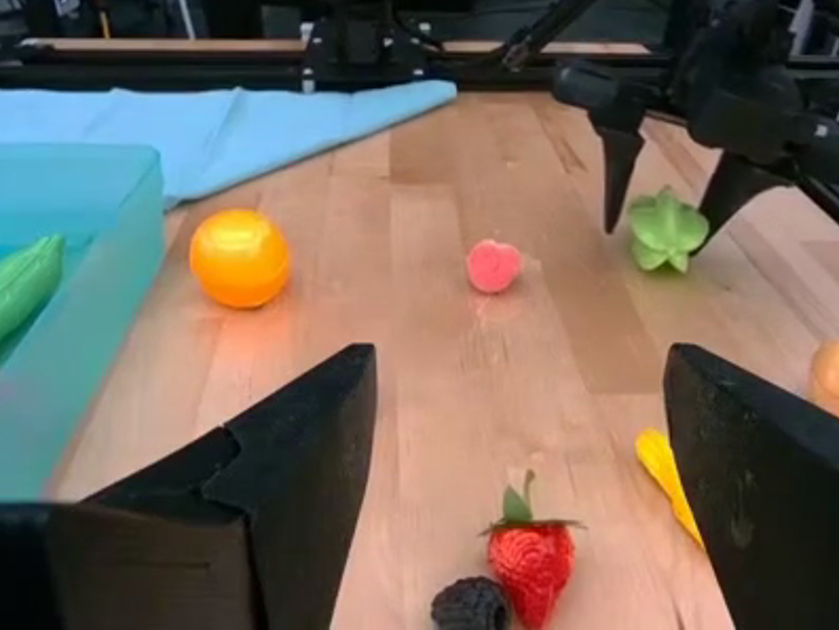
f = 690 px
Looking at the picture, what's the actual width of the orange at column 237, row 250?
Answer: 5.3 centimetres.
How much distance separates the camera from the strawberry at column 529, row 544?
Answer: 24.4 centimetres.
How much distance separates the camera from the orange at column 237, row 250?
Answer: 37.0 centimetres.
